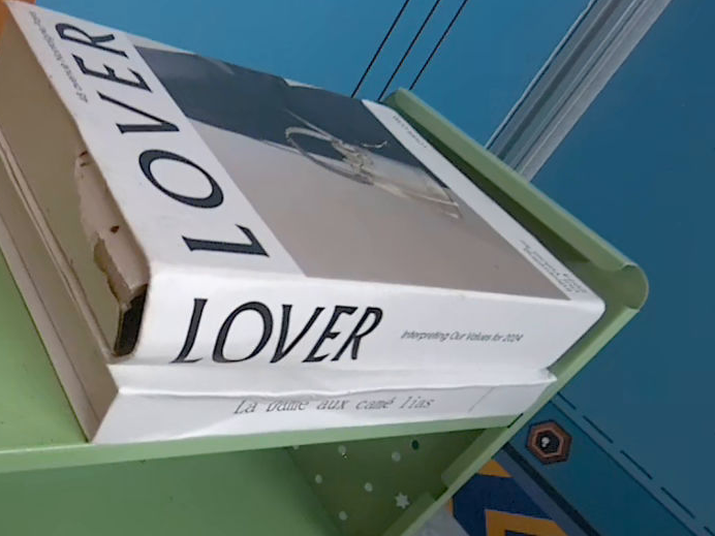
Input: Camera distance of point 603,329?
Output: ~404 mm
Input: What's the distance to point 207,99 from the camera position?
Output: ~320 mm
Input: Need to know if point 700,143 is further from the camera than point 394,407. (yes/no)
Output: yes
